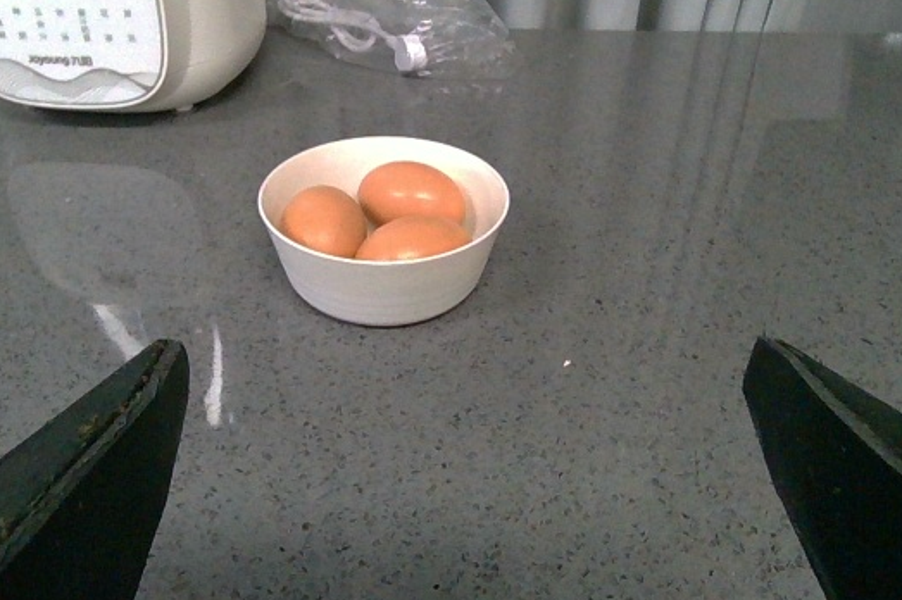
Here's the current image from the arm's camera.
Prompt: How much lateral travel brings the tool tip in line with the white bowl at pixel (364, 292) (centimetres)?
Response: To be in line with the white bowl at pixel (364, 292), the fingertips should slide 2.3 cm left.

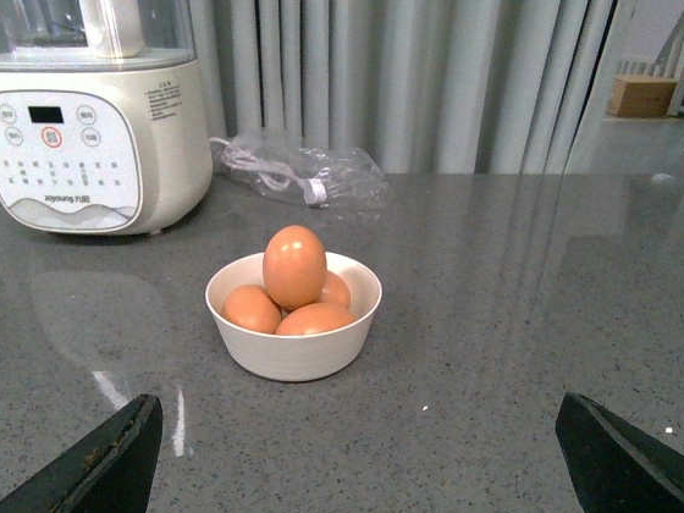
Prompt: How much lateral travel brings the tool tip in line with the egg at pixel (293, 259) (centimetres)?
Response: To be in line with the egg at pixel (293, 259), the fingertips should slide 1.9 cm left.

